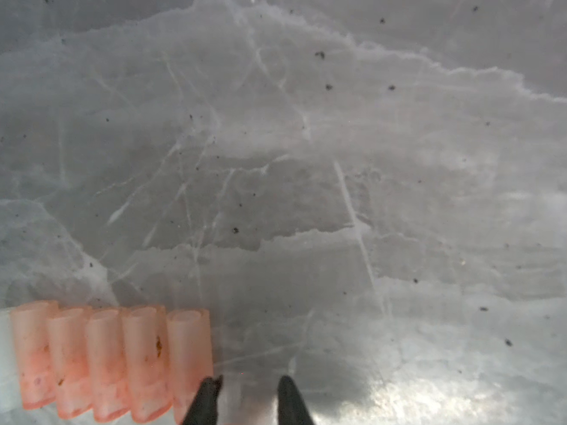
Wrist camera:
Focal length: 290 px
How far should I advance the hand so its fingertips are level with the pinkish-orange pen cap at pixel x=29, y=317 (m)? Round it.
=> 0.02 m
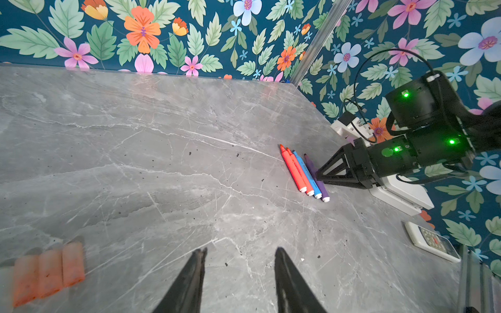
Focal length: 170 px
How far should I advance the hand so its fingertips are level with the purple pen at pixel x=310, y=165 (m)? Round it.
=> 0.31 m
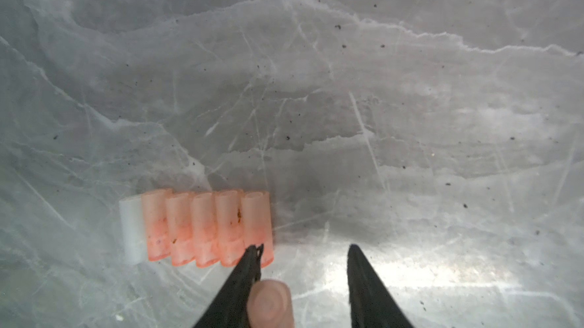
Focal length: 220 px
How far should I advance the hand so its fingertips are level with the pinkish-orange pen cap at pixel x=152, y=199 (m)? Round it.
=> 0.04 m
